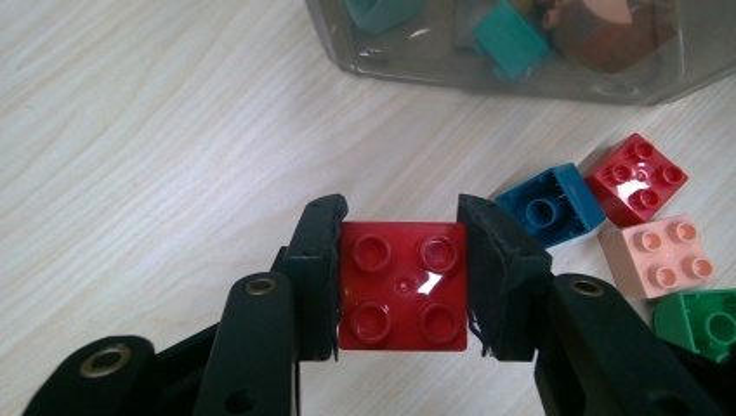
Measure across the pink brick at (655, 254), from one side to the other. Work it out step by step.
Actual span ≈ 3.1 cm
Opposite edges: (647, 223), (667, 293)
Span in pixels = √((667 − 647)² + (293 − 223)²) = 73 px
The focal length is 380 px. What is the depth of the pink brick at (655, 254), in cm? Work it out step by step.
Distance = focal length × actual span / span in pixels = 380 × 3.1 / 73 = 16.1 cm
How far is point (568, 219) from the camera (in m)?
0.17
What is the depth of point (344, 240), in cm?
9.5
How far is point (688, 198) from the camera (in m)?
0.19
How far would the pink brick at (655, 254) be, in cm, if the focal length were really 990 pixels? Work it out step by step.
Distance = focal length × actual span / span in pixels = 990 × 3.1 / 73 = 42.0 cm
